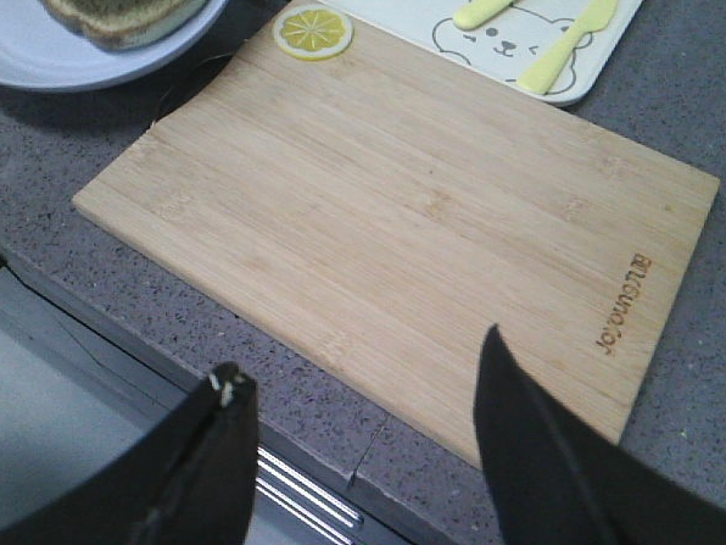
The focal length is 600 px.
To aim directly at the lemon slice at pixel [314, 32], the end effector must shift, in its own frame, up.
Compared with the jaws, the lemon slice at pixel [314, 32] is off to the left.
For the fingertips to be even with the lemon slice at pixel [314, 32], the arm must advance 370 mm.
